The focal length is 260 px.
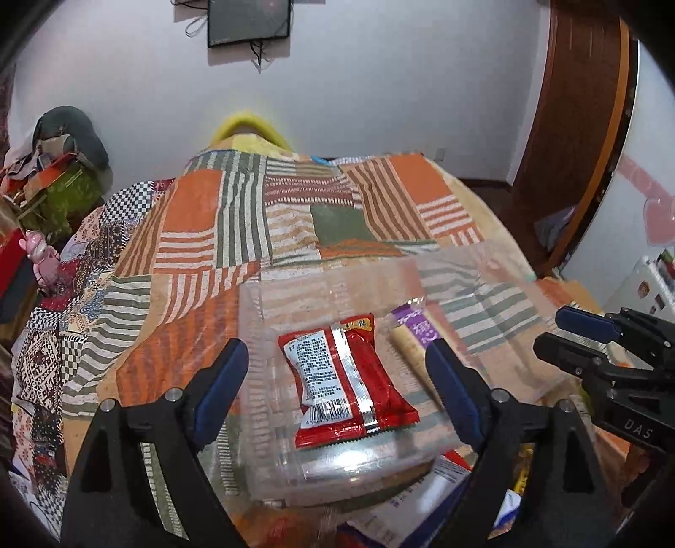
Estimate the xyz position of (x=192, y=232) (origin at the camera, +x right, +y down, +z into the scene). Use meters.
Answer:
(-0.281, -0.079, 0.438)

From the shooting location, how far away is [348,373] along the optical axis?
0.19m

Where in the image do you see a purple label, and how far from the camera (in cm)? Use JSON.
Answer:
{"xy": [419, 326], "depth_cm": 22.5}

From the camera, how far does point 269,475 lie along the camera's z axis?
0.15 meters

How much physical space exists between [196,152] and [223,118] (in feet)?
0.80

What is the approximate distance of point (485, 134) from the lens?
153.2 centimetres

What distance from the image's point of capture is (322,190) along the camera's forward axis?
0.51 m

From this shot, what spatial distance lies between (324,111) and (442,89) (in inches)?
30.54

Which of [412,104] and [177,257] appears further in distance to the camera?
[412,104]

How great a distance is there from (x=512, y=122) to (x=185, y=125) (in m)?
2.29

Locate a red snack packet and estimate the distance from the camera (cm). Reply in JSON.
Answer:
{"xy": [349, 379], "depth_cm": 18.6}

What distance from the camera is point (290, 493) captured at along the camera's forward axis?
0.14m

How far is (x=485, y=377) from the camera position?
20.1 centimetres

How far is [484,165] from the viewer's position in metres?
1.76

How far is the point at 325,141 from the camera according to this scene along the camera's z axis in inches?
53.53

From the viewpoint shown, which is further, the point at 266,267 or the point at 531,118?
the point at 531,118

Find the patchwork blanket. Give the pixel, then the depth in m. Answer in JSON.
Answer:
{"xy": [236, 227], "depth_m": 0.445}

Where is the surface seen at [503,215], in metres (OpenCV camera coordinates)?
(1.235, -0.434, 1.630)

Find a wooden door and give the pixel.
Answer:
(578,126)

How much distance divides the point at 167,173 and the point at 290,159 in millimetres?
1019

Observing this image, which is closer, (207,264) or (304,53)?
(207,264)

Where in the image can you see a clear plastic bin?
(329,274)
